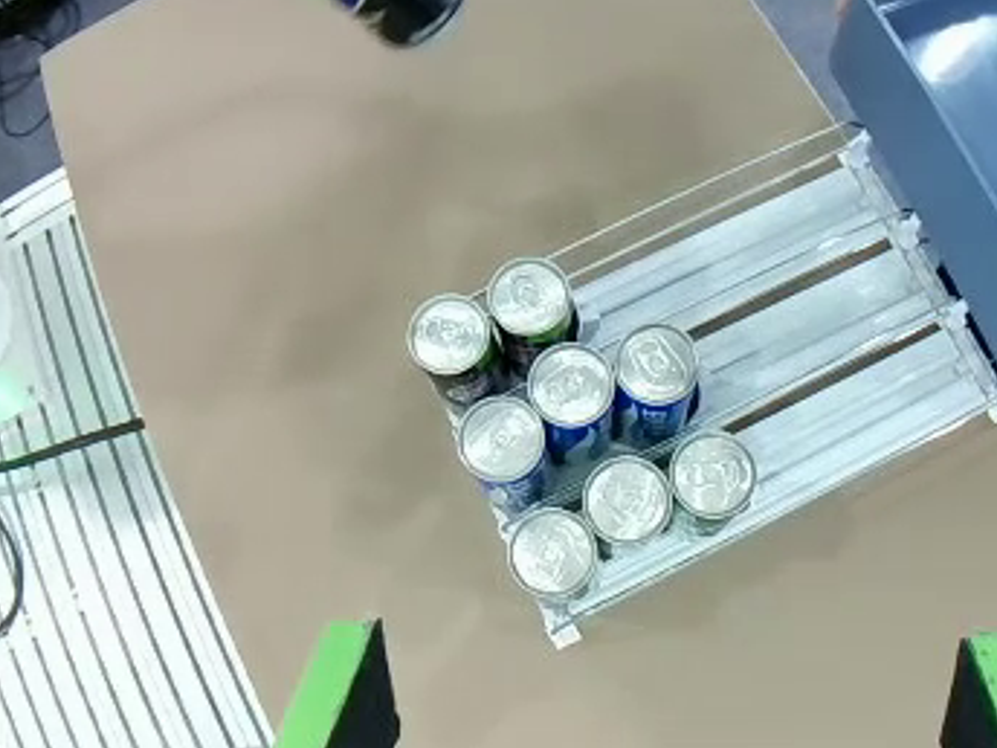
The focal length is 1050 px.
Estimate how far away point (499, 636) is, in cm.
71.1
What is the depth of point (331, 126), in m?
0.81
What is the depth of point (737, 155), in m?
0.81
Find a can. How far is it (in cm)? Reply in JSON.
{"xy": [502, 436], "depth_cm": 60.3}
